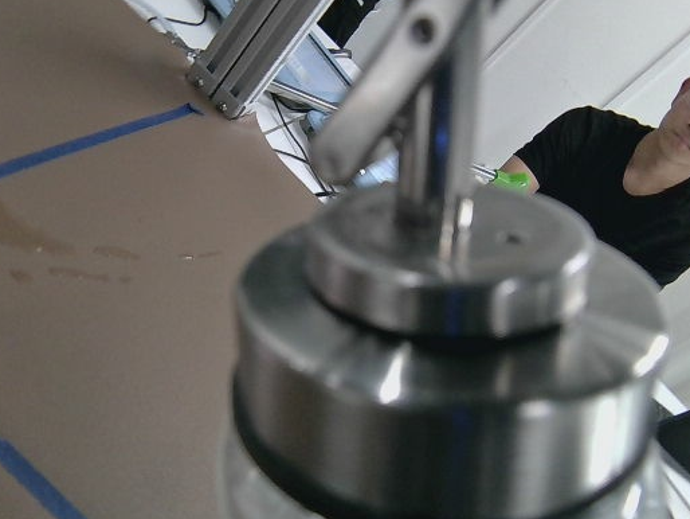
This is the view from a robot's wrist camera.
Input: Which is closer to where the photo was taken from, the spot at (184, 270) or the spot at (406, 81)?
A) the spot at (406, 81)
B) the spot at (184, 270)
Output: A) the spot at (406, 81)
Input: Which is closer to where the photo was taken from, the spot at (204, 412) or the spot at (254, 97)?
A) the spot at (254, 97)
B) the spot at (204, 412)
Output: B) the spot at (204, 412)
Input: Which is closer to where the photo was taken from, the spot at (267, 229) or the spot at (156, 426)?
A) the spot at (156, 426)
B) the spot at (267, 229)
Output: A) the spot at (156, 426)
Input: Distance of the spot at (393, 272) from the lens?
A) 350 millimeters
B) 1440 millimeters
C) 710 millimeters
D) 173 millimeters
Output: D) 173 millimeters
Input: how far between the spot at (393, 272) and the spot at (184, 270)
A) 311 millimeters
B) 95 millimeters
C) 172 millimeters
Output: A) 311 millimeters
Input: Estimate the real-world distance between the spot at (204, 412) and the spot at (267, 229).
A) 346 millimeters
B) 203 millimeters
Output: B) 203 millimeters
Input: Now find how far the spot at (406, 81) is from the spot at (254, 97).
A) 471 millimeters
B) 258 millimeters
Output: A) 471 millimeters
